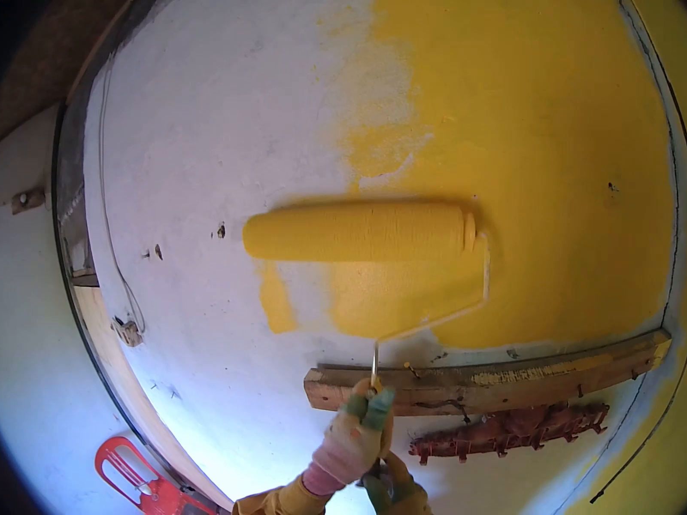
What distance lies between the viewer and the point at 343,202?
0.883ft

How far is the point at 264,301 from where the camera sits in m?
0.36

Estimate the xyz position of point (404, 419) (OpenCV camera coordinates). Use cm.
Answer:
(9.3, 25.9, 35.7)

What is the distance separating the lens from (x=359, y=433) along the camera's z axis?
8.22 inches

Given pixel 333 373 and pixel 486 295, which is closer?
pixel 486 295

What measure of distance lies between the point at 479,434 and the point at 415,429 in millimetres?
106

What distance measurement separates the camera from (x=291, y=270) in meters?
0.33

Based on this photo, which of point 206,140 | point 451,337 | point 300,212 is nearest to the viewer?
point 300,212

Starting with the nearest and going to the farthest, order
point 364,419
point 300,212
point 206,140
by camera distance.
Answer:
point 364,419
point 300,212
point 206,140

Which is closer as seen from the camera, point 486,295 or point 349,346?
point 486,295

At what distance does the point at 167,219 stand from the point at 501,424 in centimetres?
64.2

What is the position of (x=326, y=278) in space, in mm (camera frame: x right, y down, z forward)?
(-21, 25, 320)

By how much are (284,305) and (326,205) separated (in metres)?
0.16

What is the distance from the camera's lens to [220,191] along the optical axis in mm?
337

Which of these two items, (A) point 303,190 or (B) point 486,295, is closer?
(B) point 486,295

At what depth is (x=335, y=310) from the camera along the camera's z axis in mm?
330

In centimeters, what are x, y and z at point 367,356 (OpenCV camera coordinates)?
(3.0, 13.2, 33.5)

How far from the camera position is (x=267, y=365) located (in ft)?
1.32

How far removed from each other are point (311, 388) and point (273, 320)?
11.1cm

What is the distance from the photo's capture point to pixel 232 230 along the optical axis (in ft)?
1.15

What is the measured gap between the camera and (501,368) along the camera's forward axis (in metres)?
0.27

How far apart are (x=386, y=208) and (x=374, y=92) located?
0.14m

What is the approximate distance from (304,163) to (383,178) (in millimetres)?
94
